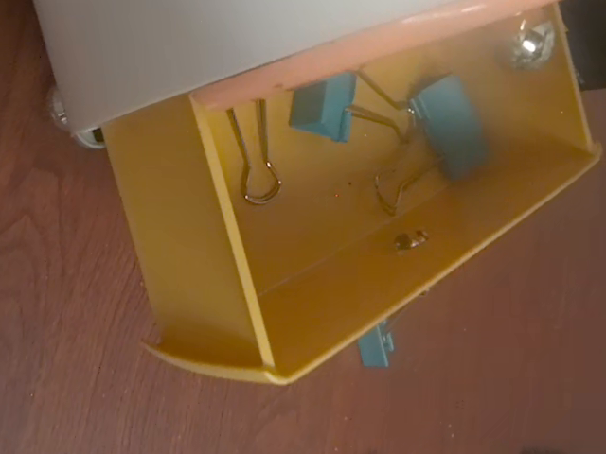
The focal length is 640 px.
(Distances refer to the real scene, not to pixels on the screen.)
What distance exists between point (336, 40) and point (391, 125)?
6.99 inches

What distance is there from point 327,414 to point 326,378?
2.1 cm

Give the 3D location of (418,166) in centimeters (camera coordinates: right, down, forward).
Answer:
(6.2, -3.1, 33.7)

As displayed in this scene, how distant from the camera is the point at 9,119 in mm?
306

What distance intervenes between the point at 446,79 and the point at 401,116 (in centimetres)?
3.3

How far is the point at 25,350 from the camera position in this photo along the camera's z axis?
1.040ft

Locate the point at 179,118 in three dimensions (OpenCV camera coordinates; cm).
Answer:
(-3.6, -3.0, 18.4)

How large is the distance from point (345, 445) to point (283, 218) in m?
0.22

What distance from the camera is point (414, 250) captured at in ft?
0.89

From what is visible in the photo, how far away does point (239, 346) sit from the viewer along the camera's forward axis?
199 millimetres

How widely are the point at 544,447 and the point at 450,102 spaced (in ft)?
1.26

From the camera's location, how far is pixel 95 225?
335mm

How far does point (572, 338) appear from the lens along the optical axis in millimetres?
636

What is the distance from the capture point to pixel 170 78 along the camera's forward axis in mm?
171

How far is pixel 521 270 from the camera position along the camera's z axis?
1.912ft

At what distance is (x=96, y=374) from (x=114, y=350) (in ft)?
0.04

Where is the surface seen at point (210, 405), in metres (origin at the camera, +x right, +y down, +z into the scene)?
(-0.052, 0.090, 0.383)

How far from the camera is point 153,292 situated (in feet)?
0.79
